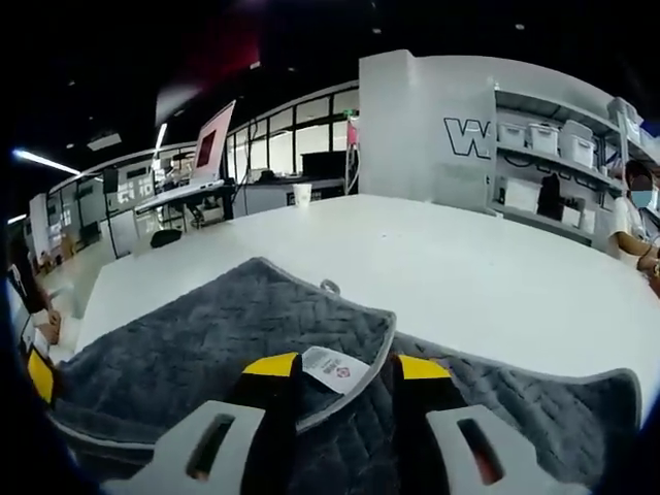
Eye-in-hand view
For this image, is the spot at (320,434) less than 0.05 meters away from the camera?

no

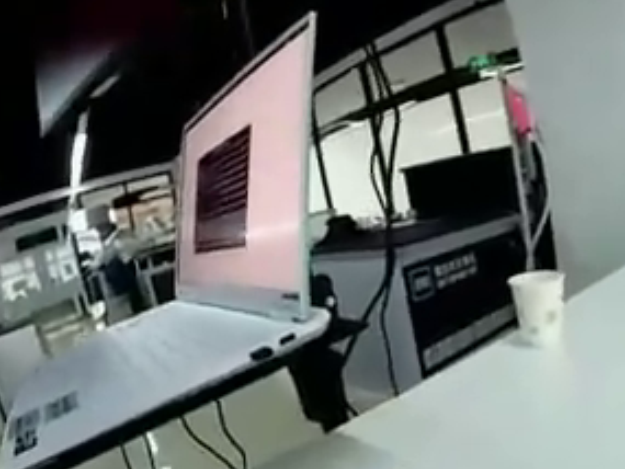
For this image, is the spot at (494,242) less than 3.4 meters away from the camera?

yes

